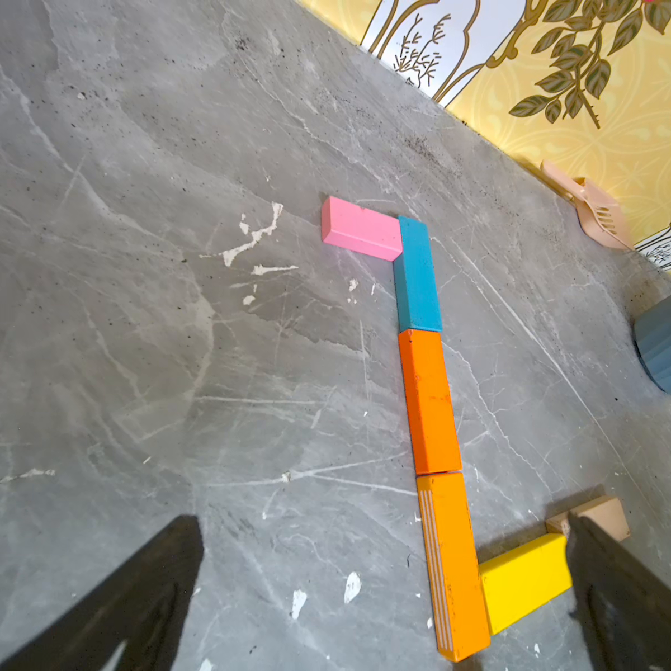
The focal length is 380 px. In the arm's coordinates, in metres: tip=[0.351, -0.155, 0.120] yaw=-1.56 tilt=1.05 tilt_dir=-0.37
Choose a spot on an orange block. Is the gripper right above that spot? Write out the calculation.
Orange block: at (461, 625)
Going straight down, the gripper lands at: (250, 531)
Gap right in the image ≈ 0.118 m
Gap up in the image ≈ -0.043 m
Image right, in the arm's axes = (cos(yaw), sin(yaw)) = (cos(-1.56), sin(-1.56)) = (0.011, -1.000)
Image up, in the arm's axes = (-sin(yaw), cos(yaw)) = (1.000, 0.011)
Move = gap right × image right + gap up × image up = 0.118 × (0.011, -1.000) + (-0.043) × (1.000, 0.011) = (-0.042, -0.118) m
Goal = tip + move = (0.351, -0.155) + (-0.042, -0.118) = (0.309, -0.273) m
Length of the move = √((-0.042)² + (-0.118)²) = 0.125 m
Lined up (within 0.02 m)? 0.125 ≥ 0.02, so no
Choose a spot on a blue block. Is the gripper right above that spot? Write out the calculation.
Blue block: at (412, 267)
Going straight down, the gripper lands at: (250, 531)
Gap right in the image ≈ 0.093 m
Gap up in the image ≈ 0.166 m
Image right, in the arm's axes = (cos(yaw), sin(yaw)) = (cos(-1.56), sin(-1.56)) = (0.011, -1.000)
Image up, in the arm's axes = (-sin(yaw), cos(yaw)) = (1.000, 0.011)
Move = gap right × image right + gap up × image up = 0.093 × (0.011, -1.000) + 0.166 × (1.000, 0.011) = (0.167, -0.091) m
Goal = tip + move = (0.351, -0.155) + (0.167, -0.091) = (0.518, -0.246) m
Length of the move = √(0.167² + (-0.091)²) = 0.190 m
Lined up (within 0.02 m)? 0.190 ≥ 0.02, so no
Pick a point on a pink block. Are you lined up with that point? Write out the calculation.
Pink block: at (357, 229)
Going straight down, the gripper lands at: (250, 531)
Gap right in the image ≈ 0.043 m
Gap up in the image ≈ 0.178 m
Image right, in the arm's axes = (cos(yaw), sin(yaw)) = (cos(-1.56), sin(-1.56)) = (0.011, -1.000)
Image up, in the arm's axes = (-sin(yaw), cos(yaw)) = (1.000, 0.011)
Move = gap right × image right + gap up × image up = 0.043 × (0.011, -1.000) + 0.178 × (1.000, 0.011) = (0.178, -0.041) m
Goal = tip + move = (0.351, -0.155) + (0.178, -0.041) = (0.529, -0.196) m
Length of the move = √(0.178² + (-0.041)²) = 0.183 m
Lined up (within 0.02 m)? 0.183 ≥ 0.02, so no
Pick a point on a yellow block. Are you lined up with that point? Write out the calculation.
Yellow block: at (524, 576)
Going straight down, the gripper lands at: (250, 531)
Gap right in the image ≈ 0.174 m
Gap up in the image ≈ -0.025 m
Image right, in the arm's axes = (cos(yaw), sin(yaw)) = (cos(-1.56), sin(-1.56)) = (0.011, -1.000)
Image up, in the arm's axes = (-sin(yaw), cos(yaw)) = (1.000, 0.011)
Move = gap right × image right + gap up × image up = 0.174 × (0.011, -1.000) + (-0.025) × (1.000, 0.011) = (-0.023, -0.174) m
Goal = tip + move = (0.351, -0.155) + (-0.023, -0.174) = (0.328, -0.329) m
Length of the move = √((-0.023)² + (-0.174)²) = 0.176 m
Lined up (within 0.02 m)? 0.176 ≥ 0.02, so no
